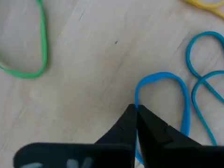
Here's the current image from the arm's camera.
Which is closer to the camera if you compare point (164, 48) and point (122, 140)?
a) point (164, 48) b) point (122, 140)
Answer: b)
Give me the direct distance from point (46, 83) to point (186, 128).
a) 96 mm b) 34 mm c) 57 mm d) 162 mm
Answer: a)
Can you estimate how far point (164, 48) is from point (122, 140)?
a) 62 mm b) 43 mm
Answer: a)
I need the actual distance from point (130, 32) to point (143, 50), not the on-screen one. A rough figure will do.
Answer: 14 mm
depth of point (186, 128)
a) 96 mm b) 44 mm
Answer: a)
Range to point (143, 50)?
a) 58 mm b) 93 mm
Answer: b)
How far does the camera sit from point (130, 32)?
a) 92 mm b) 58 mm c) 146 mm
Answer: a)
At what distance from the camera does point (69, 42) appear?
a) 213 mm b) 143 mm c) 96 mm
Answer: c)
